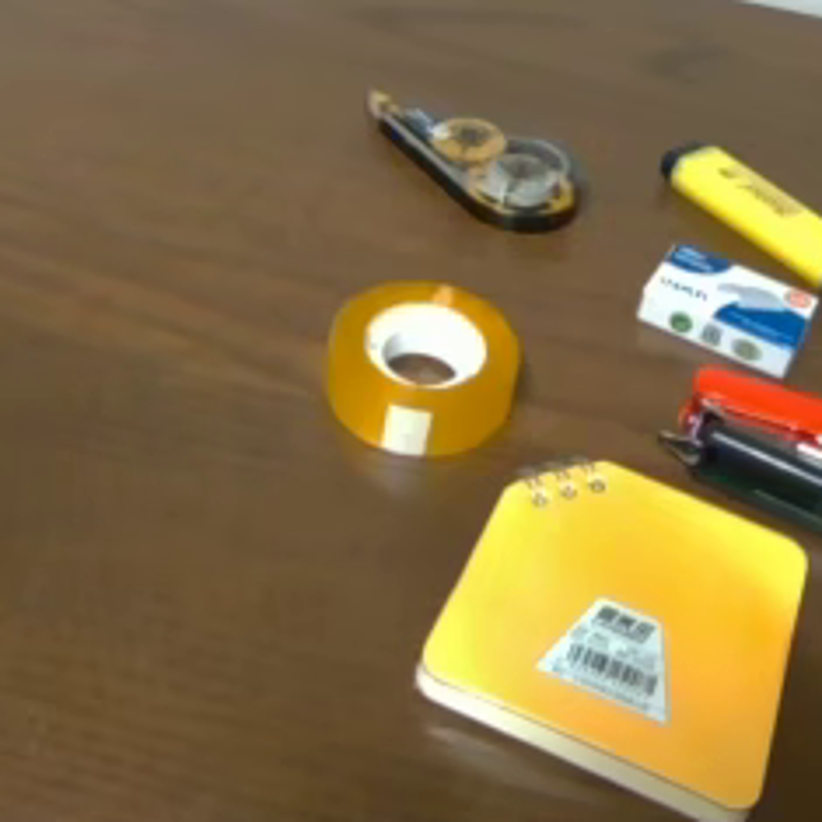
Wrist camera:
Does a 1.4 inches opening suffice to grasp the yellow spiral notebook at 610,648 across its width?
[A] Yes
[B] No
B
